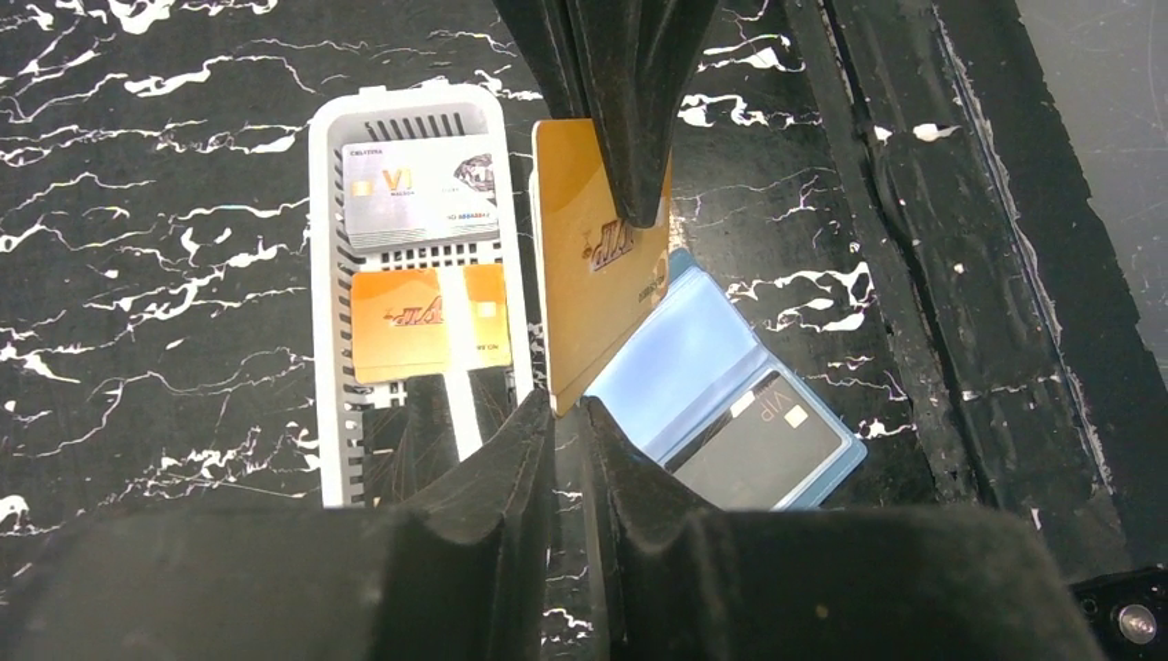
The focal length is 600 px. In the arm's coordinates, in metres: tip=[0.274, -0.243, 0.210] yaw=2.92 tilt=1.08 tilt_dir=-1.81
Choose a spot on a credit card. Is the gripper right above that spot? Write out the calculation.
Credit card: at (756, 455)
Spot straight below the gripper: (563, 406)
Error right in the picture ~ 0.108 m
Error up in the picture ~ -0.012 m
Picture right, in the arm's axes = (cos(yaw), sin(yaw)) = (cos(2.92), sin(2.92)) = (-0.976, 0.220)
Picture up, in the arm's axes = (-sin(yaw), cos(yaw)) = (-0.220, -0.976)
Move = error right * picture right + error up * picture up = 0.108 * (-0.976, 0.220) + (-0.012) * (-0.220, -0.976) = (-0.103, 0.035) m
Target = tip + move = (0.274, -0.243) + (-0.103, 0.035) = (0.171, -0.208) m
Distance to move = sqrt((-0.103)**2 + 0.035**2) = 0.109 m
Lined up (within 0.02 m)? 0.109 >= 0.02, so no
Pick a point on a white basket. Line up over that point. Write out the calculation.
White basket: at (448, 109)
Spot straight below the gripper: (563, 406)
Error right in the picture ~ -0.065 m
Error up in the picture ~ 0.182 m
Picture right, in the arm's axes = (cos(yaw), sin(yaw)) = (cos(2.92), sin(2.92)) = (-0.976, 0.220)
Picture up, in the arm's axes = (-sin(yaw), cos(yaw)) = (-0.220, -0.976)
Move = error right * picture right + error up * picture up = -0.065 * (-0.976, 0.220) + 0.182 * (-0.220, -0.976) = (0.023, -0.192) m
Target = tip + move = (0.274, -0.243) + (0.023, -0.192) = (0.297, -0.435) m
Distance to move = sqrt(0.023**2 + (-0.192)**2) = 0.193 m
Already lined up (within 0.02 m)? 0.193 >= 0.02, so no
